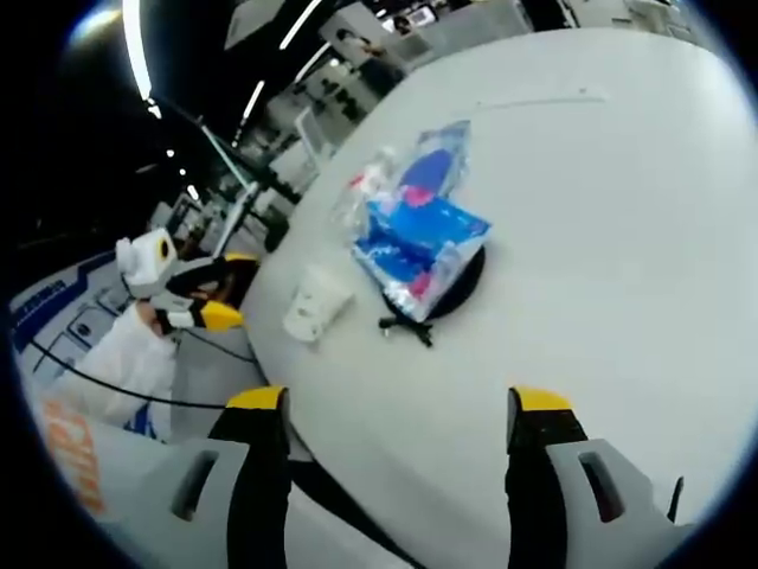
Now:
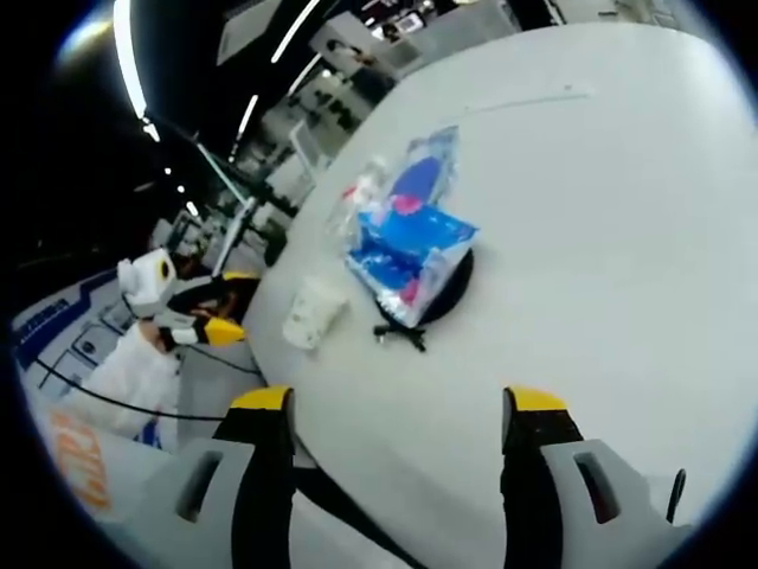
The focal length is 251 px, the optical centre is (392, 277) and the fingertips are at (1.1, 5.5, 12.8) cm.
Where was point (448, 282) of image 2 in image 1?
[459, 277]
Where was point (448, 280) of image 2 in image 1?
[460, 275]
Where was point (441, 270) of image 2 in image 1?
[453, 265]
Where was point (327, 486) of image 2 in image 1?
[326, 483]
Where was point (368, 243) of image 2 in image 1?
[377, 233]
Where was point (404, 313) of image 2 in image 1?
[412, 307]
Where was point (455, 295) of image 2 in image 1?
[466, 290]
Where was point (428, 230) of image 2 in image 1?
[439, 223]
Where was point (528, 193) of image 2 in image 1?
[541, 192]
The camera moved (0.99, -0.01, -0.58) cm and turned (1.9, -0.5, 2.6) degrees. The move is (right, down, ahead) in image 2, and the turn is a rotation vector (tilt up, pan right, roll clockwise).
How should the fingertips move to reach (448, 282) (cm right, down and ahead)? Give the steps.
Same point in image 1: (459, 277)
Lens distortion: too large to triangulate
Depth by eye ≈ 21.0 cm
Right of the camera = (x − centre x) × depth ÷ focal length = (448 − 392) × 21.0 ÷ 251 = 4.7 cm
Down from the camera = (y − centre y) × depth ÷ focal length = (282 − 277) × 21.0 ÷ 251 = 0.4 cm
From the fingertips = (right, down, depth) − fingertips = (4.7, 0.4, 21.0) − (1.1, 5.5, 12.8) = (3.6, -5.1, 8.2) cm
Between the fingers? no
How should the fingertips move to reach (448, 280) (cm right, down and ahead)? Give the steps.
Same point in image 1: (460, 275)
Lens distortion: small
With the camera's turn undone = (460, 275) rotated by (-1.9, 0.5, -2.6) degrees = (462, 280)
Parallax in x = 462 − 448 = 14 px
Pixels from centre = 462 − 392 = 70 px
Depth = (focal length × move right − pixels from centre × move ahead) ÷ parallax = (251 × 0.99 − 70 × (-0.58)) ÷ 14 = (248.49 − (-40.6)) ÷ 14 = 289.09 ÷ 14 = 20.6 cm
Right of the camera = (x − centre x) × depth ÷ focal length = (448 − 392) × 20.6 ÷ 251 = 4.6 cm
Down from the camera = (y − centre y) × depth ÷ focal length = (280 − 277) × 20.6 ÷ 251 = 0.2 cm
From the fingertips = (right, down, depth) − fingertips = (4.6, 0.2, 20.6) − (1.1, 5.5, 12.8) = (3.5, -5.3, 7.8) cm
Between the fingers? no
